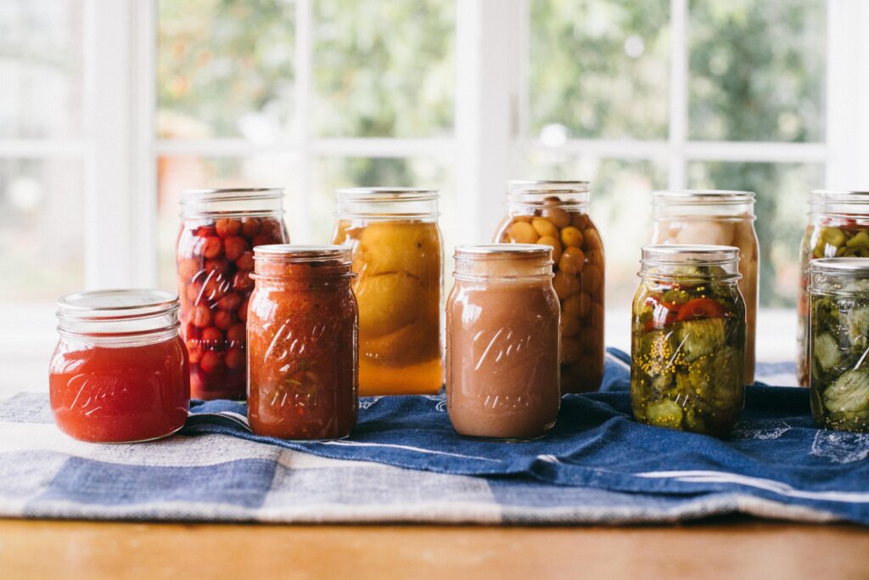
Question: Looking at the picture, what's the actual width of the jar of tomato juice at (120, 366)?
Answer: 98 millimetres

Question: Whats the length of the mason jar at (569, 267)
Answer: 171 millimetres

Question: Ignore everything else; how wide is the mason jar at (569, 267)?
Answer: 87 millimetres

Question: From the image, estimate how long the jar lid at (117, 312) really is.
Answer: 87 millimetres

